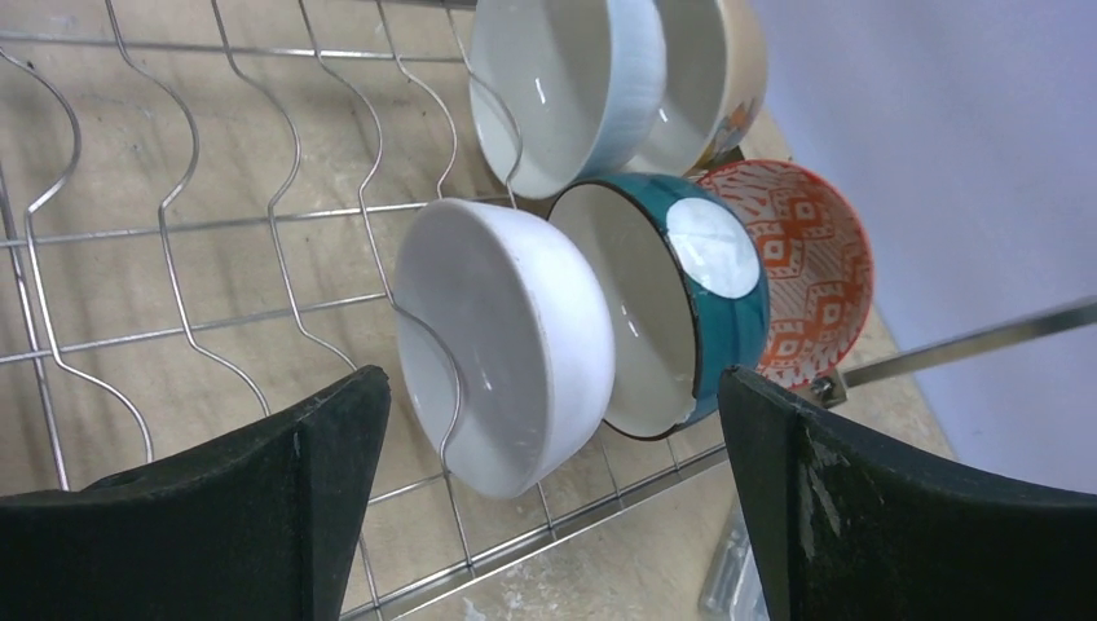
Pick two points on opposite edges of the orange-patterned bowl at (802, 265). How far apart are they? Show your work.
True size ~ 10.9 cm
Edge pixels: (767, 159), (833, 368)
Size in pixels = sqrt((833 - 767)**2 + (368 - 159)**2) = 219 px
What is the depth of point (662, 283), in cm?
22.3
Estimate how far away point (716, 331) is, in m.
0.203
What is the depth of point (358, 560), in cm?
25.0
